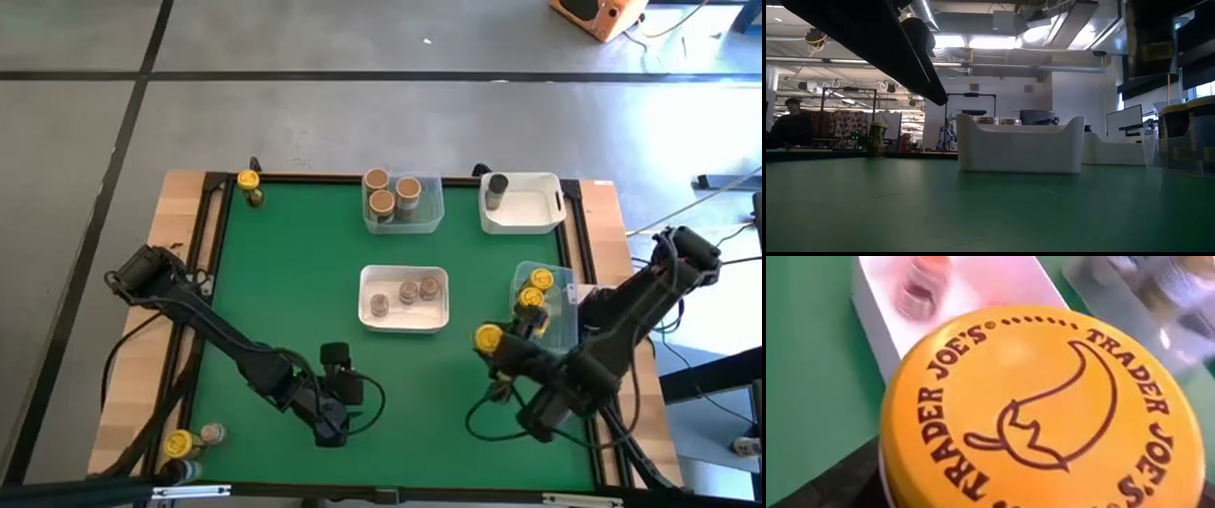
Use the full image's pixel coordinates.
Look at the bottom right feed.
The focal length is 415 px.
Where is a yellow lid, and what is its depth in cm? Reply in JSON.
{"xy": [1043, 440], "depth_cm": 6.5}
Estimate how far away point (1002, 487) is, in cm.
6.0
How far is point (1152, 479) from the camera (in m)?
0.06
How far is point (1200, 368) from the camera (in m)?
0.47
